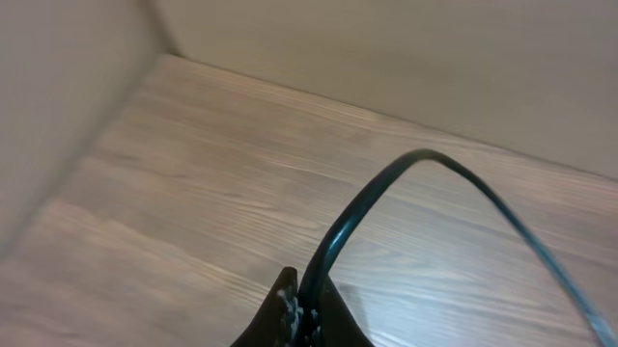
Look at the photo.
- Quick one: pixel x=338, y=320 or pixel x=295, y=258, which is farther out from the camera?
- The farther one is pixel x=295, y=258.
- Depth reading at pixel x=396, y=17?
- That's 0.442 m.
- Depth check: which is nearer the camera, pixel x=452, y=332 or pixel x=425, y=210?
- Should be pixel x=452, y=332.
